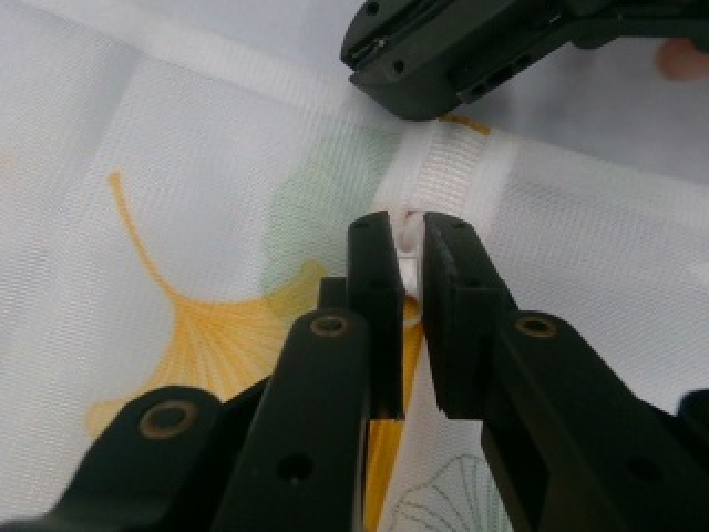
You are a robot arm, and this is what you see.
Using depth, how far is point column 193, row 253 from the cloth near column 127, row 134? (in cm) 3.0
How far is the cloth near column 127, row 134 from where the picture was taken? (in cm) 10.7
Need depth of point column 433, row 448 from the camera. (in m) 0.105
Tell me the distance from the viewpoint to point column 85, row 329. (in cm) 9.7
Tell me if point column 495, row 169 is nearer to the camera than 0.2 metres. yep
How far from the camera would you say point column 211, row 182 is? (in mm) 108
